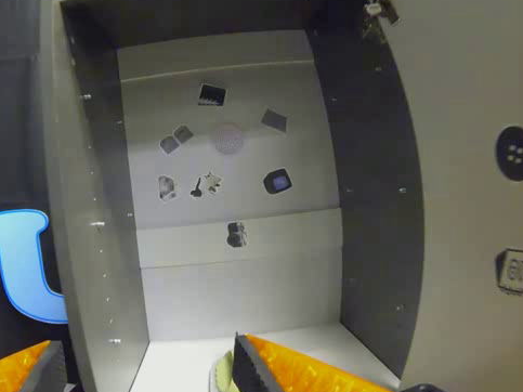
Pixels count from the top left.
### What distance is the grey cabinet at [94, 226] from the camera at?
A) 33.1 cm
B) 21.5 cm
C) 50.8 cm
A) 33.1 cm

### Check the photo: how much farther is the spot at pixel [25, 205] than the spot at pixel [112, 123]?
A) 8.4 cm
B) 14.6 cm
A) 8.4 cm

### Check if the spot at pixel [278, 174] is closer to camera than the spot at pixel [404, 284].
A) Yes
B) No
B) No

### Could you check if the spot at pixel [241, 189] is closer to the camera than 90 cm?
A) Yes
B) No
A) Yes

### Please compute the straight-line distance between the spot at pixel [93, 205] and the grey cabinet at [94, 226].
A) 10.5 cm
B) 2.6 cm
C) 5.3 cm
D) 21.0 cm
B) 2.6 cm

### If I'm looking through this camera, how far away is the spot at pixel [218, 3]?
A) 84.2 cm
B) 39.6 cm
B) 39.6 cm

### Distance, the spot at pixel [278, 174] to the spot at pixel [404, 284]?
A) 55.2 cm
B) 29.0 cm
B) 29.0 cm

